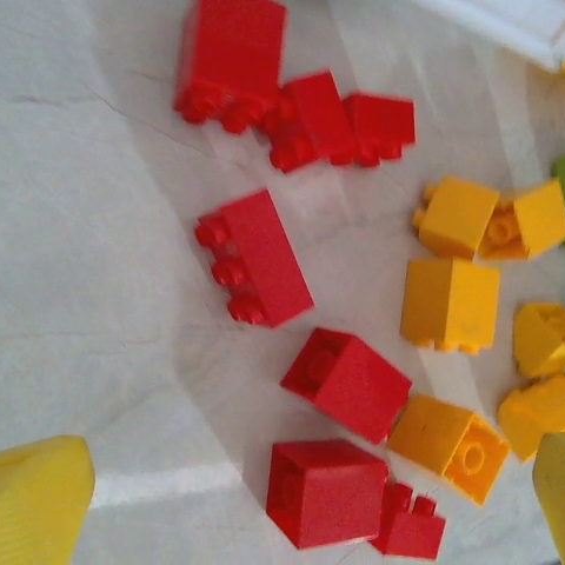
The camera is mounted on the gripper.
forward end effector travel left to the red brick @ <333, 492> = 2 in
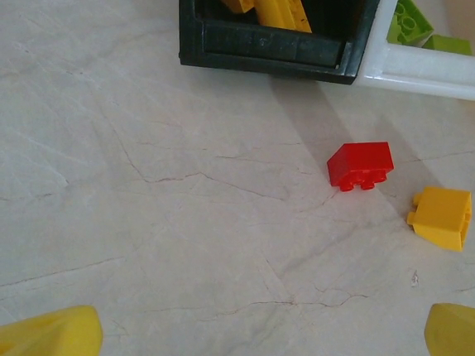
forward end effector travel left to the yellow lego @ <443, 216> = 5 in
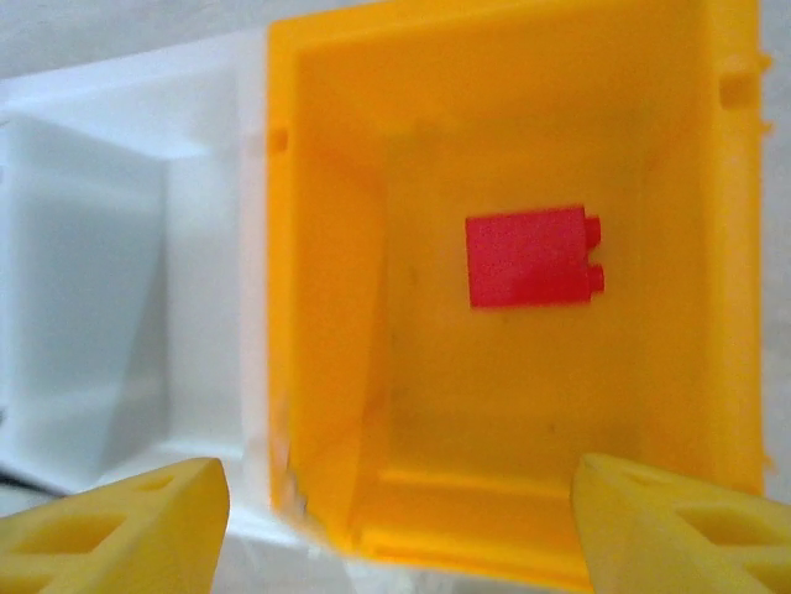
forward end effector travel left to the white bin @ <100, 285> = 5 in
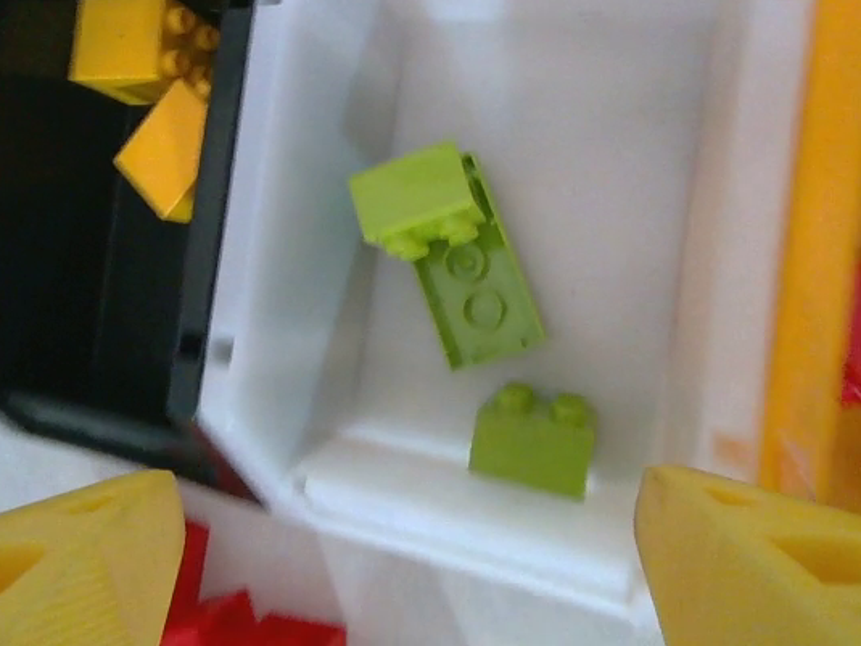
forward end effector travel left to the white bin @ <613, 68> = 6 in
